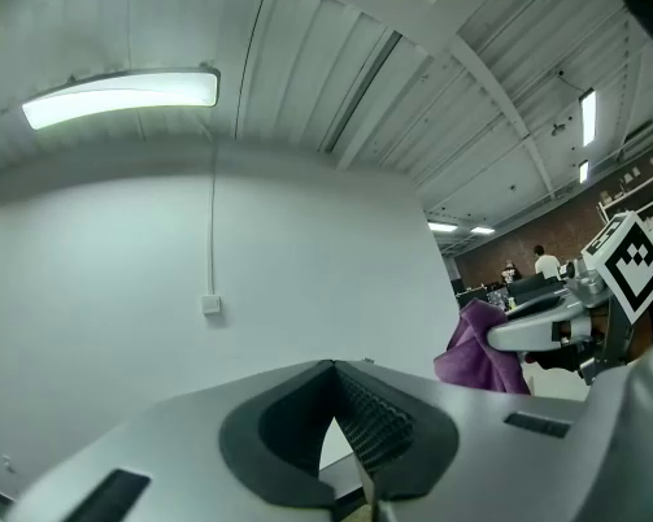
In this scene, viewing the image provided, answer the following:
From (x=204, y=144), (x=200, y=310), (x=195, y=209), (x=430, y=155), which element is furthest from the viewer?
(x=430, y=155)

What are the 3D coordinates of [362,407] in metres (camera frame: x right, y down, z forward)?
(0.016, 0.066, 0.075)

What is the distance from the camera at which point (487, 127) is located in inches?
54.60

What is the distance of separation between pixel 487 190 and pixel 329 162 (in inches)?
108.22

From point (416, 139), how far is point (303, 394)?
2071mm

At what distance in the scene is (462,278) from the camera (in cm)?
457.9

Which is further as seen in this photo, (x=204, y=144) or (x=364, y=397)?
(x=204, y=144)

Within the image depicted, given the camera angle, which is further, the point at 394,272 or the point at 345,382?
the point at 394,272

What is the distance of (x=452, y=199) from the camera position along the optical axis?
8.663 ft

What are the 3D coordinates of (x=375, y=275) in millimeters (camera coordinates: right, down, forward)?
(326, 99, 1270)

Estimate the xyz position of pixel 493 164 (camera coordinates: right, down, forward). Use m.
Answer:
(2.164, -1.281, 1.910)

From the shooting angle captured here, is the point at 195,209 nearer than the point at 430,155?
Yes

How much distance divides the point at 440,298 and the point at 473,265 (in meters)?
4.266

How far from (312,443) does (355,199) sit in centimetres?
151.4

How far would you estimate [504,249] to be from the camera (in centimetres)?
387.2

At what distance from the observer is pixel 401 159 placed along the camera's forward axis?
1.781 meters

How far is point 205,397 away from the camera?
0.063 m

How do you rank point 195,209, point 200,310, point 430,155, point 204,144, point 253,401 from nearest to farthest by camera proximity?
point 253,401
point 200,310
point 195,209
point 204,144
point 430,155

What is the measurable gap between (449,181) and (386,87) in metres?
1.777

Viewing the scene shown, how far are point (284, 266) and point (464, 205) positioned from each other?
10.982 feet

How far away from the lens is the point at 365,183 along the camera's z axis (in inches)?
62.54

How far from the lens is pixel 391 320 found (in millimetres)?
1198

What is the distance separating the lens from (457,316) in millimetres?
1479
